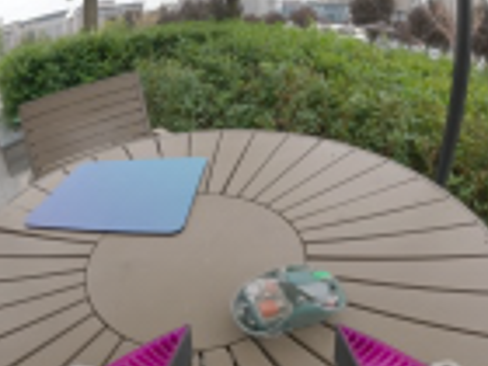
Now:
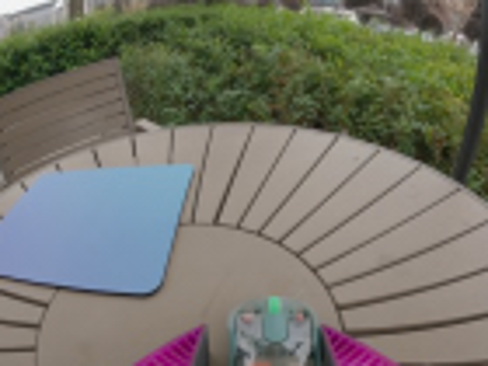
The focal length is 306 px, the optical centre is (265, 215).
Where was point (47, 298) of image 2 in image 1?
[96, 238]
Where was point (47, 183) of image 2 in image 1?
[86, 169]
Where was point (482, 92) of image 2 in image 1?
[458, 101]
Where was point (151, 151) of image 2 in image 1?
[173, 148]
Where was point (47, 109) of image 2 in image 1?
[74, 114]
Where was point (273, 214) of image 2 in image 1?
[266, 188]
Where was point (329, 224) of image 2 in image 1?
[306, 196]
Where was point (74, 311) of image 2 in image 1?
[118, 246]
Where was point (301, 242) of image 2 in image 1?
[284, 206]
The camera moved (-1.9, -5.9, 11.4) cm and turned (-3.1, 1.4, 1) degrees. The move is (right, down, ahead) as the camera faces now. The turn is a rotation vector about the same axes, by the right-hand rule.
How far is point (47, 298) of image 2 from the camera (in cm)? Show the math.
Same point in image 1: (96, 238)
Lens distortion: too large to triangulate
Depth ~ 21.5 cm
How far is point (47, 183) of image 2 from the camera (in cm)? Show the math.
Same point in image 1: (86, 169)
Lens distortion: too large to triangulate
Depth ~ 36.4 cm
